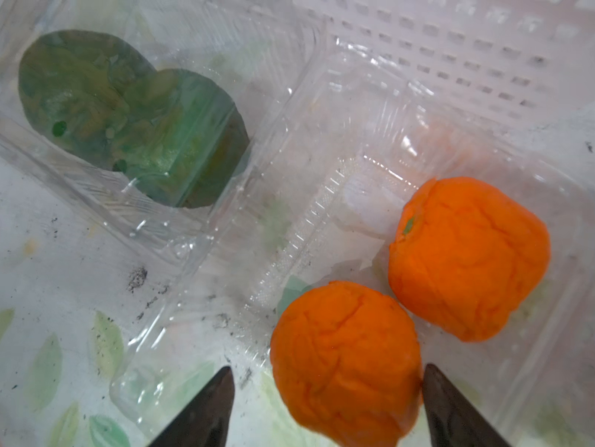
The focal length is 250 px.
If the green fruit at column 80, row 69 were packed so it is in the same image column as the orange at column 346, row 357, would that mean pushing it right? yes
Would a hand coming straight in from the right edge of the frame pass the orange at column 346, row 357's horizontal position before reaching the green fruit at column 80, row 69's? yes
